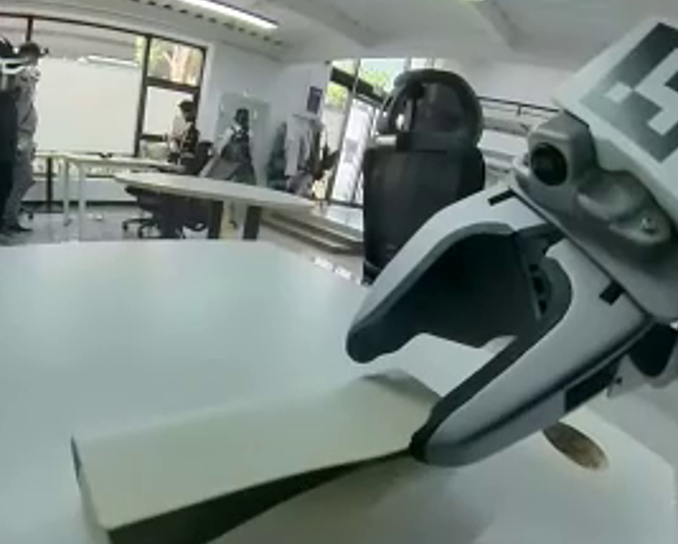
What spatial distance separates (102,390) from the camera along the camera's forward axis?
176mm

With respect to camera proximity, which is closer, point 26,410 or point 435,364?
point 26,410

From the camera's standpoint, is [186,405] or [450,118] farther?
[450,118]

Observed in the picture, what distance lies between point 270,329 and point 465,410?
21.1 cm

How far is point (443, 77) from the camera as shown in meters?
0.804

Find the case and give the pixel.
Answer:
[247,461]

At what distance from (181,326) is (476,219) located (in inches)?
8.41

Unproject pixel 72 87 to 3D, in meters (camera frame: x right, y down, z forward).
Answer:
(-3.250, -2.603, 4.186)

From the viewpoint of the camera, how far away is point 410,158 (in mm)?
899

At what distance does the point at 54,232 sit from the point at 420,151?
3.640m

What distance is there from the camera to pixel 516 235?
17.7 cm

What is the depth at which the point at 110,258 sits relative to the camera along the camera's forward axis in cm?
39.2

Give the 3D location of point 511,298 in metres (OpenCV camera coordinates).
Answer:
(0.091, 0.011, 0.203)

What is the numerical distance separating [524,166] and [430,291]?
74 millimetres

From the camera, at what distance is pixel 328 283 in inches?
19.35

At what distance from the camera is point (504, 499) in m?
0.183

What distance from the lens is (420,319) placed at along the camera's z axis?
206 mm
